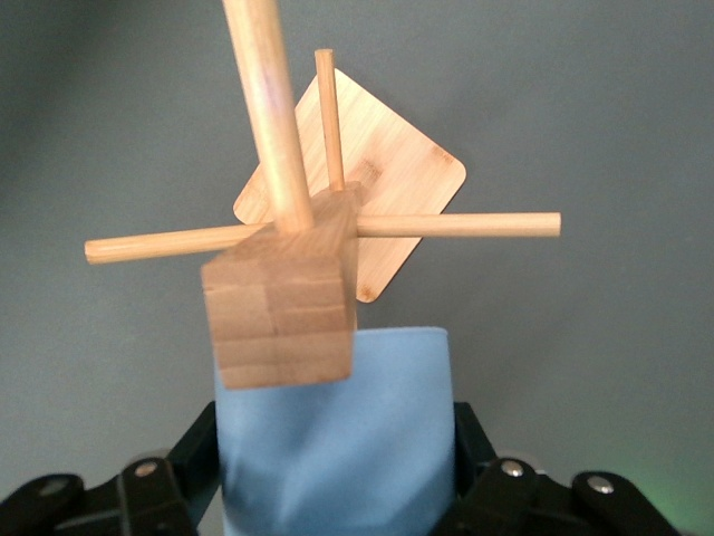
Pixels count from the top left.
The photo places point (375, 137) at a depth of 39.9 cm.
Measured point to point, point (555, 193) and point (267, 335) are 40.2 cm apart.
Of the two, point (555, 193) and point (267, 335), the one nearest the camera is point (267, 335).
